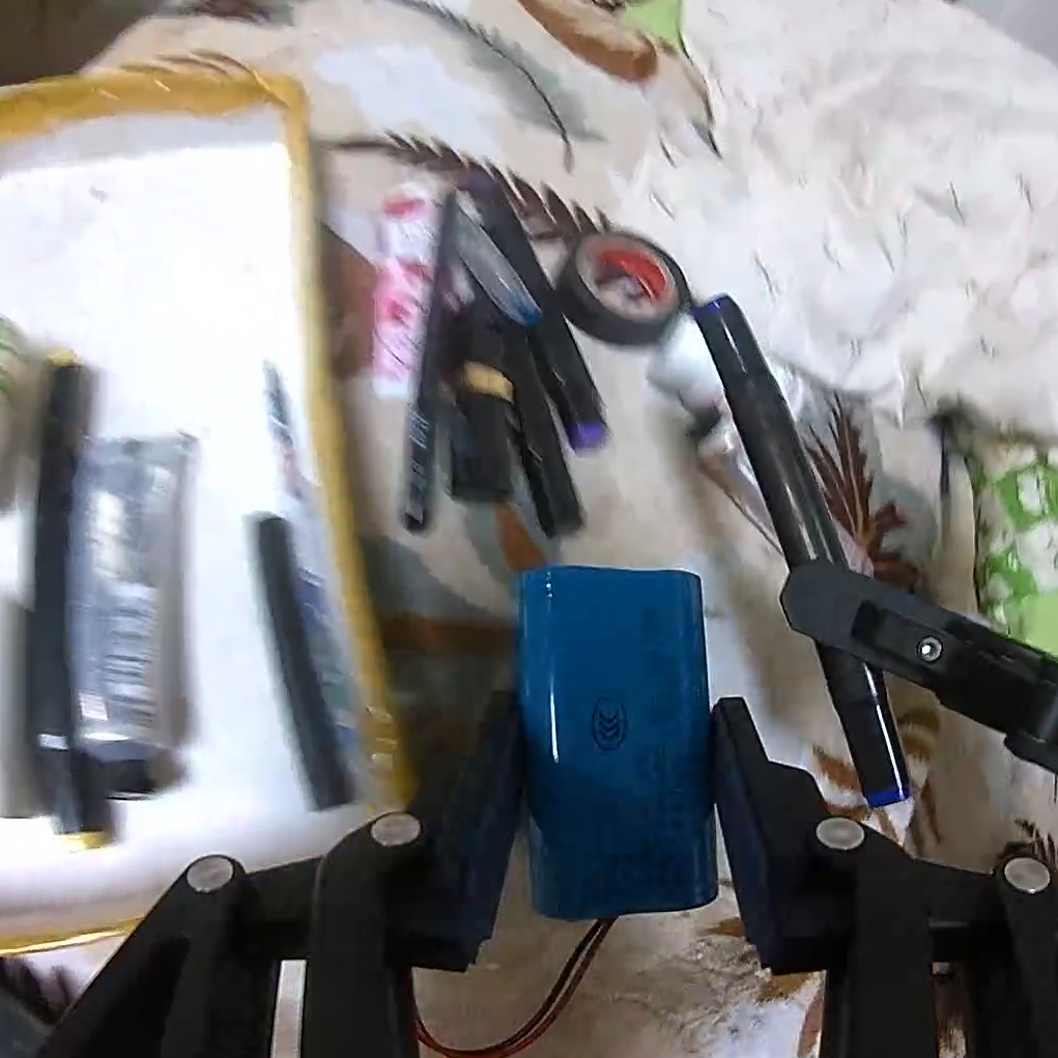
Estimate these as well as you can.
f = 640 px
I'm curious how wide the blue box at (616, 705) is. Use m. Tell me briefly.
The width of the blue box at (616, 705) is 0.03 m.

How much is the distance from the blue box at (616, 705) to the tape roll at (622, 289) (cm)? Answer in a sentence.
The Euclidean distance from the blue box at (616, 705) to the tape roll at (622, 289) measures 22 cm.

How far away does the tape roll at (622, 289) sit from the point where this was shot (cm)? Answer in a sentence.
Looking through the camera, the tape roll at (622, 289) is about 28 cm away.

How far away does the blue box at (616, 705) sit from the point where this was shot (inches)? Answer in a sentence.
The distance from the camera to the blue box at (616, 705) is 5 in.

